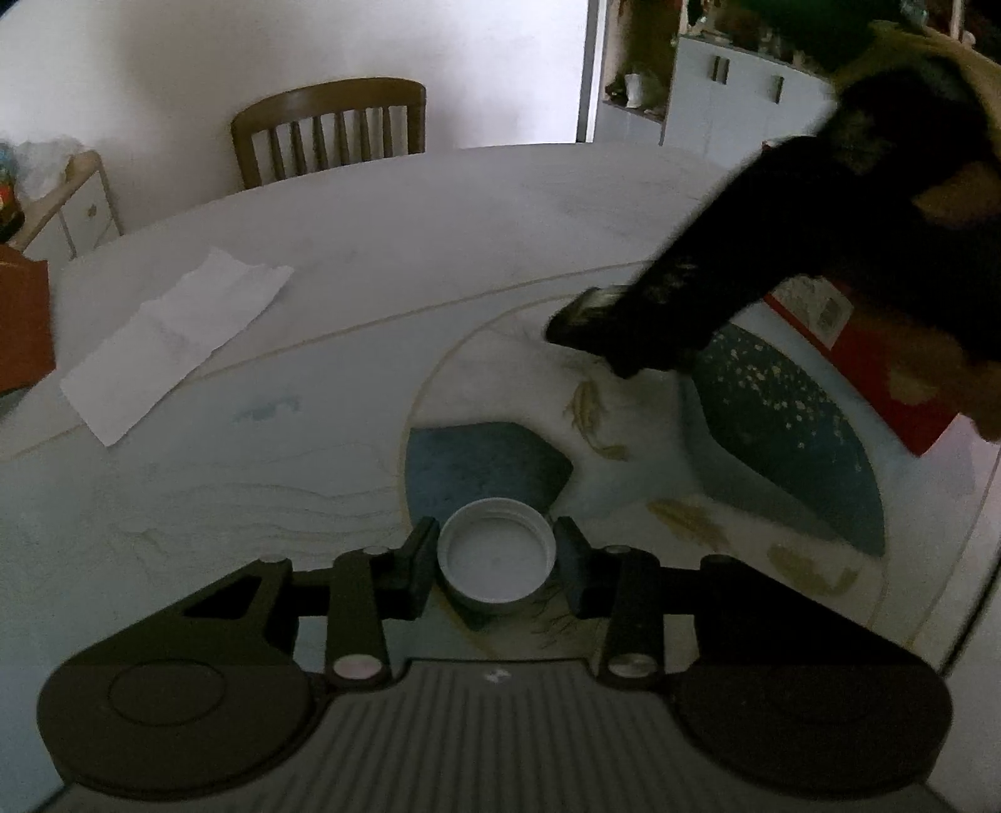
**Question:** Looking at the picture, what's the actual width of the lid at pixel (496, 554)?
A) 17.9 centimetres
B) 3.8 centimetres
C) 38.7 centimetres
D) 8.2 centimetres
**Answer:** B

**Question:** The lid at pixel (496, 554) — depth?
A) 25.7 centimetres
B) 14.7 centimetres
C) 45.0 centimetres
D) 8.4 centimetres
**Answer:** B

